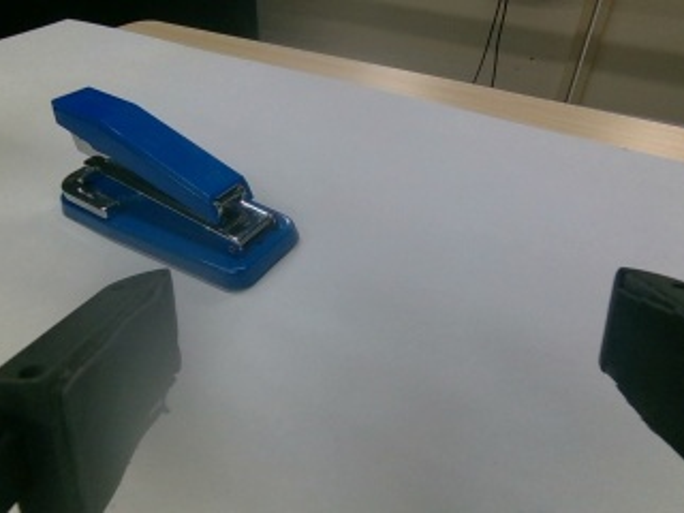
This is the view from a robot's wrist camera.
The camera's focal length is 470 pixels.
Looking at the picture, what's the actual width of the stapler at <154, 193>? A rough figure will do.

6 centimetres

What distance is the stapler at <154, 193> from the camera at? A rough figure will do.

23 centimetres

